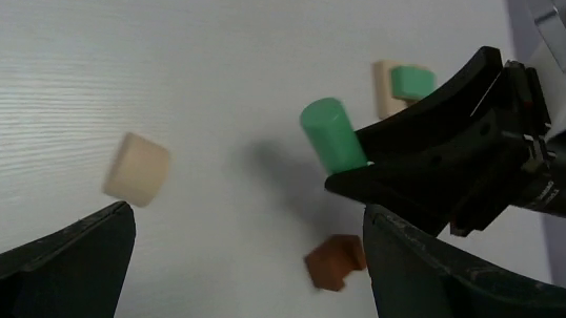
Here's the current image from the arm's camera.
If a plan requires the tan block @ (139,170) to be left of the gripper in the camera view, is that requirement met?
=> yes
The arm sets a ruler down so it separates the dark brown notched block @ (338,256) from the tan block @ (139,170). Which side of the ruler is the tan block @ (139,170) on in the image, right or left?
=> left
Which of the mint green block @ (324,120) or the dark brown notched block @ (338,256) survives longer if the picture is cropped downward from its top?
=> the dark brown notched block
